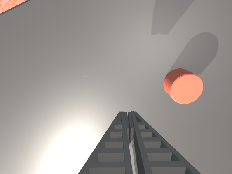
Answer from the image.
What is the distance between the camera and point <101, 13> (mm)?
roughly 140 mm
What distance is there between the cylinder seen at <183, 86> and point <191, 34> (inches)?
roughly 2.2 in
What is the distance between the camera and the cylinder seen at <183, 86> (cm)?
roughly 14.3 cm
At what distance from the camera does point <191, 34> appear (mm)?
roughly 148 mm
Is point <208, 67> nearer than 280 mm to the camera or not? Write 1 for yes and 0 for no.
1
